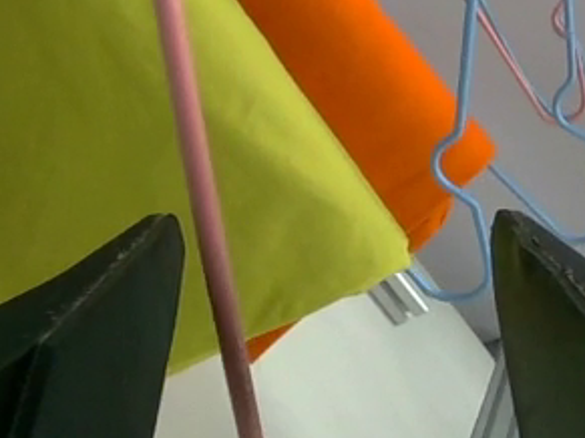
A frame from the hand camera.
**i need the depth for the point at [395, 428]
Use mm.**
Approx. 715 millimetres.

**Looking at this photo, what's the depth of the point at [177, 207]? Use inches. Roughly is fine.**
Approx. 13 inches.

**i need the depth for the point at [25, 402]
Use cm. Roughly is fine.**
Approx. 8 centimetres.

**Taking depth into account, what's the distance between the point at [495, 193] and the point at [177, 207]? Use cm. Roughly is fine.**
Approx. 59 centimetres.

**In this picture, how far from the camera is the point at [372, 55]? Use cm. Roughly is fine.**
Approx. 39 centimetres.

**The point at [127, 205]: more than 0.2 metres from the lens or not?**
Yes.

